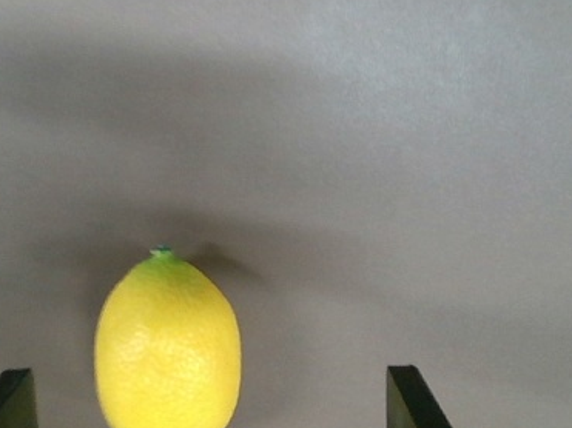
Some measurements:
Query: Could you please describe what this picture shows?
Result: A yellow lemon with a greenish tip rests on a plain grey surface, with the dark tips of a gripper visible at the bottom edge.
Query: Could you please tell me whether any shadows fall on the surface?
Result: Yes, there are soft shadows.
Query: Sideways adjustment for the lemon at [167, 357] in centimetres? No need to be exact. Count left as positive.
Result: +2
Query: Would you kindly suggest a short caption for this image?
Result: Lone lemon on a grey surface
